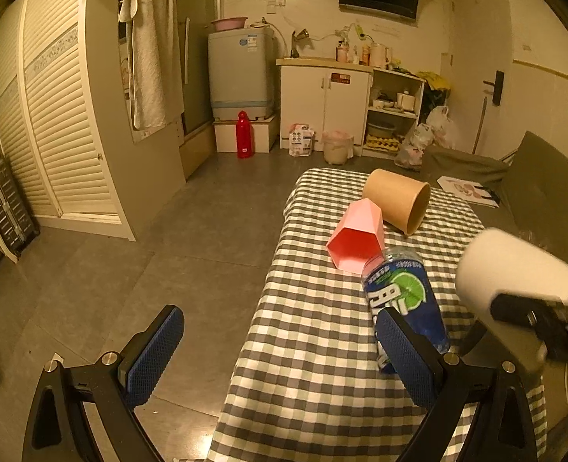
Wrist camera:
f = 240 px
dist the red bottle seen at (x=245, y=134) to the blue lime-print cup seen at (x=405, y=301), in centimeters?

roughly 183.8 cm

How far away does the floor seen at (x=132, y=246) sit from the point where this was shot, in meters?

roughly 1.030 m

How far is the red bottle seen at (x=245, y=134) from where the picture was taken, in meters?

roughly 1.769 m

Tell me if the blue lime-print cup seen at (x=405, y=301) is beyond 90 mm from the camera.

yes

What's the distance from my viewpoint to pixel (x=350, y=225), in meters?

roughly 0.255 m

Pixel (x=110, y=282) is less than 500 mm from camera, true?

no

